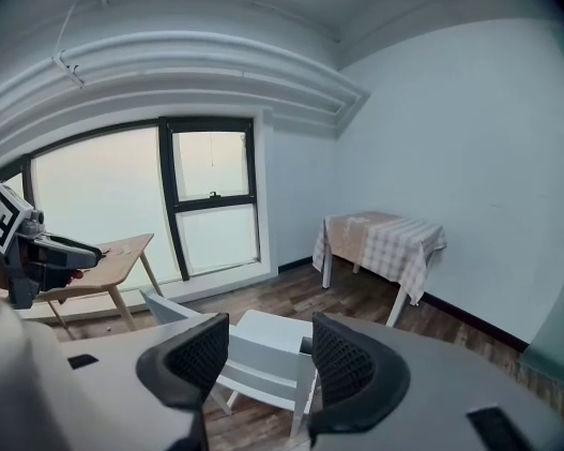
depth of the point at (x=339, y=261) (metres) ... 2.1
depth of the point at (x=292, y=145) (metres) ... 1.6
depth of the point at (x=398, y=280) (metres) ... 0.9
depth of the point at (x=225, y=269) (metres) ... 1.8
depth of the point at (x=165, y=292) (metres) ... 1.3
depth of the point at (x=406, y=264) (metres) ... 0.8
